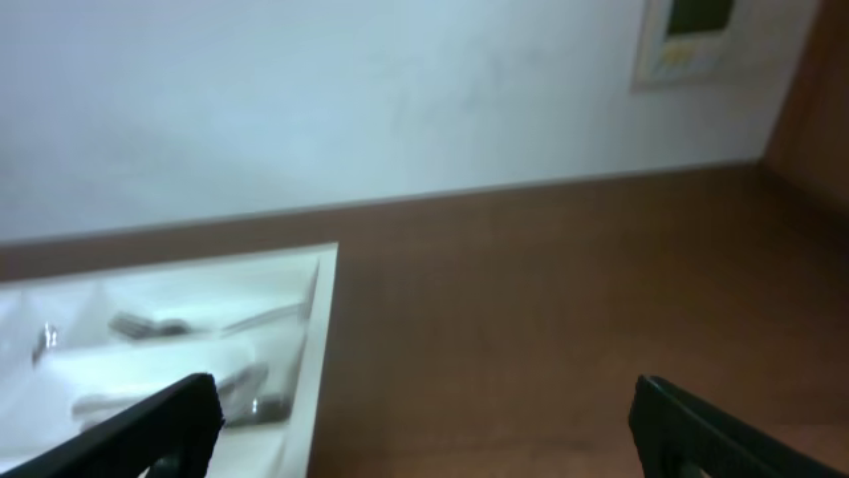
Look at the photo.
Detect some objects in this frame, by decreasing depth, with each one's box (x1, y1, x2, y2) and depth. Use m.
- white wall thermostat: [635, 0, 747, 85], 0.558 m
- metal utensil: [109, 304, 302, 340], 0.453 m
- metal utensil: [32, 323, 58, 365], 0.444 m
- metal utensil: [224, 396, 292, 429], 0.359 m

